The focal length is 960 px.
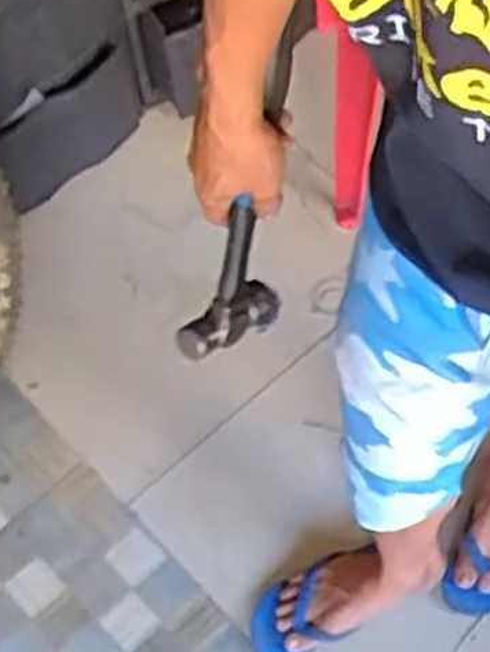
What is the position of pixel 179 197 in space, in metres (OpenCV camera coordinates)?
(-0.105, -0.203, 1.622)

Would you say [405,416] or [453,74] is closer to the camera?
[453,74]

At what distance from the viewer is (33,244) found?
1564 mm

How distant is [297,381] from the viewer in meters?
1.415

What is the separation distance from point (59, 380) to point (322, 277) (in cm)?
42.6

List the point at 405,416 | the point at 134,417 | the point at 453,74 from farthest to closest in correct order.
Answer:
the point at 134,417 > the point at 405,416 > the point at 453,74

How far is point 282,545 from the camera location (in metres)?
1.293

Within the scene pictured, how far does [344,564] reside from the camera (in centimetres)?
124.2

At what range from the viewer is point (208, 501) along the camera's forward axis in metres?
1.346

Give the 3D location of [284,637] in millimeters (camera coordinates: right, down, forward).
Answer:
(51, 413, 1230)

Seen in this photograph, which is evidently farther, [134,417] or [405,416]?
[134,417]

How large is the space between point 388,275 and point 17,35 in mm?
830

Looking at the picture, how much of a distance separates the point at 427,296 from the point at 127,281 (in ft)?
3.117

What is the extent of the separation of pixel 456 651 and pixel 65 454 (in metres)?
0.623

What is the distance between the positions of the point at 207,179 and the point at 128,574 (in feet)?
2.351

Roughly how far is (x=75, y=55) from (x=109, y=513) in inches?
25.07

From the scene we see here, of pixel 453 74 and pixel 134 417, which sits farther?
pixel 134 417

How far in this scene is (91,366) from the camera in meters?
1.479

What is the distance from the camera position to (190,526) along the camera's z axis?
132.6 cm

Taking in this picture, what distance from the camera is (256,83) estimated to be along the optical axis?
701 millimetres

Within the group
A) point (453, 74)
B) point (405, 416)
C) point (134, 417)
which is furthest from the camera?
point (134, 417)

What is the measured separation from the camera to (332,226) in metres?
1.499

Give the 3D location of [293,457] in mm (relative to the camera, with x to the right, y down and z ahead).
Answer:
(70, 188, 1360)
